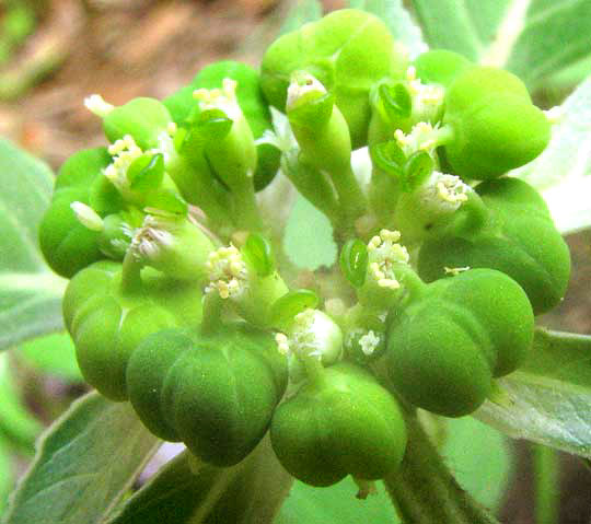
Input: Let me know whether the cluster of green fruit exceeds 1.5 inches in width. Answer yes or no.
Output: No.
